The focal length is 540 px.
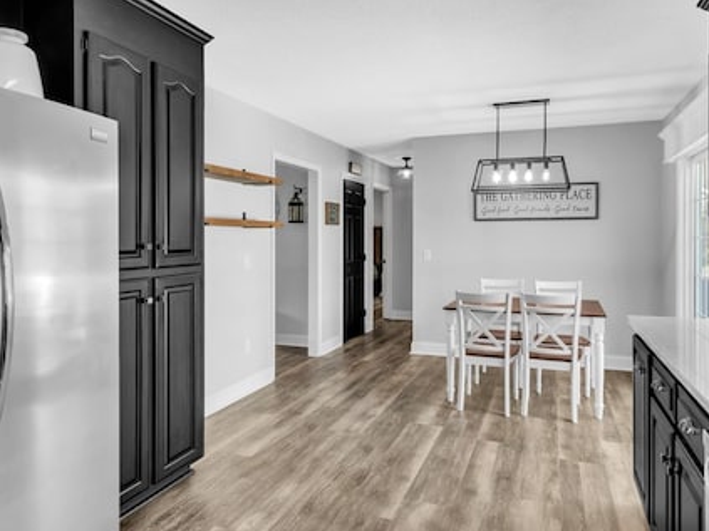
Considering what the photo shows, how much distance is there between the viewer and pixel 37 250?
1838mm

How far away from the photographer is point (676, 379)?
175 cm

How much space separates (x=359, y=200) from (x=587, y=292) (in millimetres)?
3142

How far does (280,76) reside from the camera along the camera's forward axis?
375 cm

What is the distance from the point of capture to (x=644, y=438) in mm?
2356

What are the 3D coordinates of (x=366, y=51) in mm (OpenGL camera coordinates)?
(73, 1293, -3219)

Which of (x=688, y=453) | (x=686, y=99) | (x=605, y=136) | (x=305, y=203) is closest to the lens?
(x=688, y=453)

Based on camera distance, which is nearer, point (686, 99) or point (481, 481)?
point (481, 481)

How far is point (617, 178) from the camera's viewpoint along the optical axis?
17.5 feet

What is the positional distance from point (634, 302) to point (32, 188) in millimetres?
5240

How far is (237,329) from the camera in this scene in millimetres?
4598

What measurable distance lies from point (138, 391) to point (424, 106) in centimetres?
322

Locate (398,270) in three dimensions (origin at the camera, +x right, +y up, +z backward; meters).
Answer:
(0.72, -0.07, -8.84)

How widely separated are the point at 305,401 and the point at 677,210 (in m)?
3.58

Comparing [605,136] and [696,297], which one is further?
[605,136]

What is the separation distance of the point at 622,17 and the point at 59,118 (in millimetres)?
2658

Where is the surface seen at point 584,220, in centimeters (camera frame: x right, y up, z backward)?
(237, 47, -549)

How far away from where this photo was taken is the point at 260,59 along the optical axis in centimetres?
342

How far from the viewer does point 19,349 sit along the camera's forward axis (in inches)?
69.7

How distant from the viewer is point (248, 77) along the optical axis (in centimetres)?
382

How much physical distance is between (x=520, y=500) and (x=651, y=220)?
12.0ft

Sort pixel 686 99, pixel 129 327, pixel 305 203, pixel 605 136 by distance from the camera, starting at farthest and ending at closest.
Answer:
1. pixel 305 203
2. pixel 605 136
3. pixel 686 99
4. pixel 129 327

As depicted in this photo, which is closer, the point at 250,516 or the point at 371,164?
the point at 250,516
